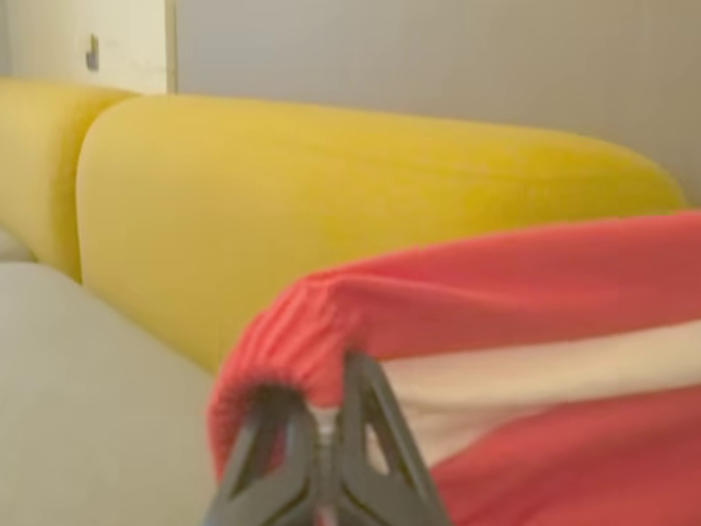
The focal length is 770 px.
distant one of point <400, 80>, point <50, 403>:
Point <400, 80>
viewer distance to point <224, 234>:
1037 millimeters
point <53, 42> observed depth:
2526 millimeters
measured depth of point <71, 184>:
1593 millimeters
